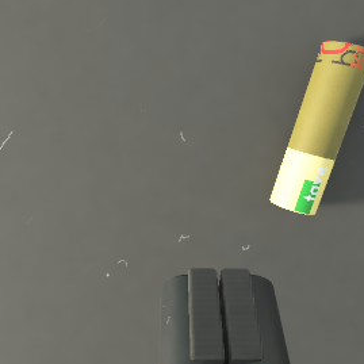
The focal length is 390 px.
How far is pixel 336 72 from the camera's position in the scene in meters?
0.159

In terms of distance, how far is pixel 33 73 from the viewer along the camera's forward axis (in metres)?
0.205

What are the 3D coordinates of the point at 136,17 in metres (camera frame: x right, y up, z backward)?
(-0.022, 0.078, -0.191)

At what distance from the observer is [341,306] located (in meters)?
0.192

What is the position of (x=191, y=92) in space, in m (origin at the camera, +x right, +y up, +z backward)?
(0.004, 0.043, -0.191)

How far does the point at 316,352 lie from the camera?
19.8 cm

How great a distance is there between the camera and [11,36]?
0.669 feet

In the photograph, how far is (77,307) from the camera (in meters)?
0.220

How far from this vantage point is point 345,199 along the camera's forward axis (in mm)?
185

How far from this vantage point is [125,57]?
195 millimetres

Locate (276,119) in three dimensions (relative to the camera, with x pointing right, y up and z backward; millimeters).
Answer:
(44, 29, -185)

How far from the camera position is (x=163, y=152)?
19.8 cm
